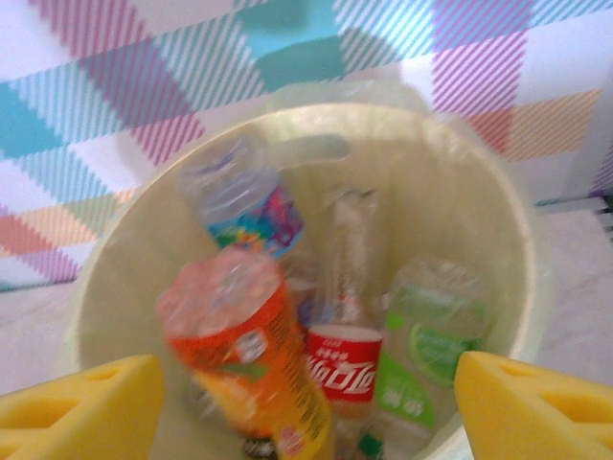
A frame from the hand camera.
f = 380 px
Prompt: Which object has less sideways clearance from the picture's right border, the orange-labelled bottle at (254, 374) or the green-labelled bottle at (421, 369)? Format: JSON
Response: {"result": "the green-labelled bottle"}

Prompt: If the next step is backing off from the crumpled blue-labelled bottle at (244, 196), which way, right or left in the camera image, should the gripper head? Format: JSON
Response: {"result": "right"}

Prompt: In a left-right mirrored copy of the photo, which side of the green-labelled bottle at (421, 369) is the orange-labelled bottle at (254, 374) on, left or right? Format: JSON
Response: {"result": "right"}

